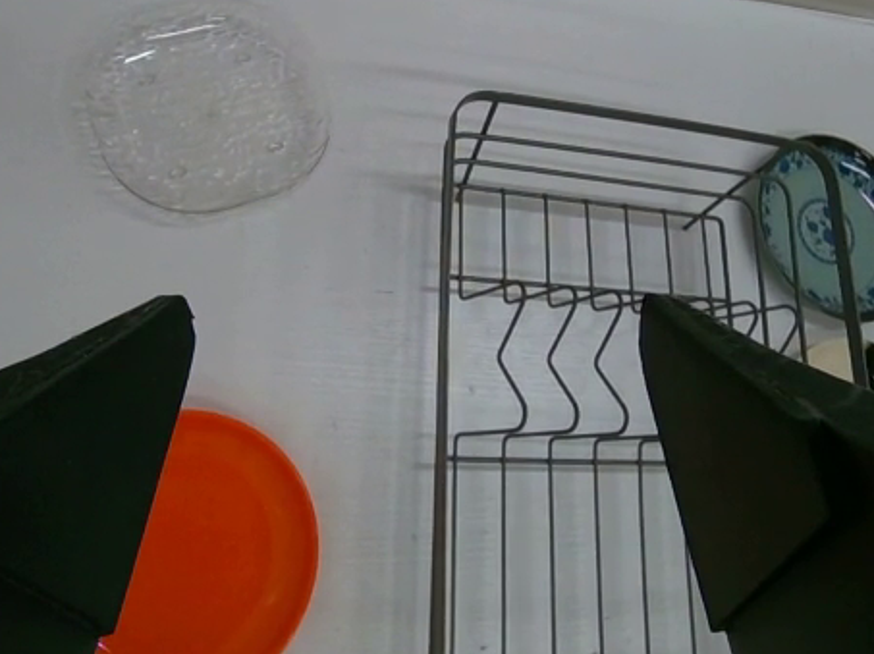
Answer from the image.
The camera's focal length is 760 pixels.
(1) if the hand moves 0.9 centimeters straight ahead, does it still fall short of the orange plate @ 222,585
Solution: yes
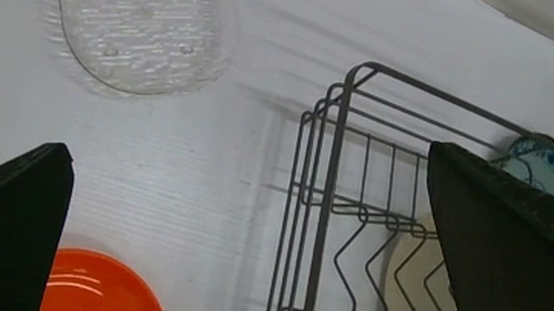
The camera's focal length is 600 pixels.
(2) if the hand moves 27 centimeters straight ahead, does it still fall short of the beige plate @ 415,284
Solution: no
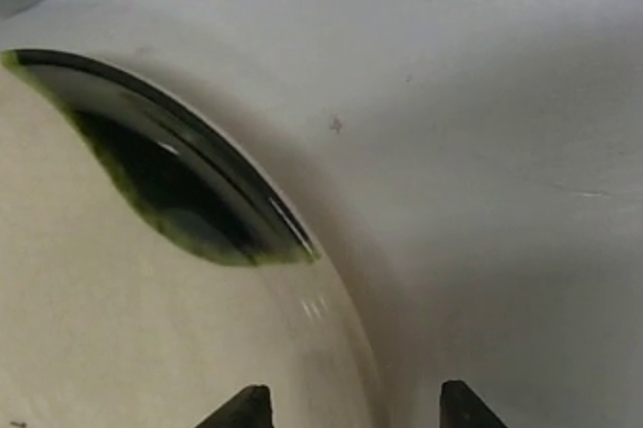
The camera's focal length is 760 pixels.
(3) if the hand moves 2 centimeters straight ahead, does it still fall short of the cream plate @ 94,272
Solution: yes
